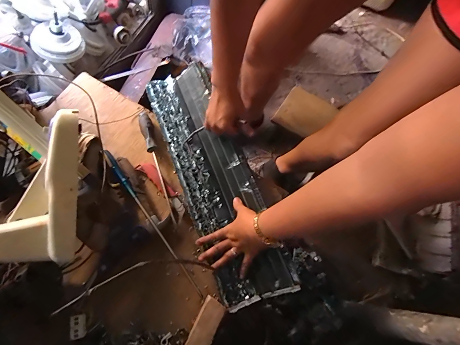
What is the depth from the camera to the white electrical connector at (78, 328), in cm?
49.9
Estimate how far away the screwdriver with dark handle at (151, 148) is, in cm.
63.8
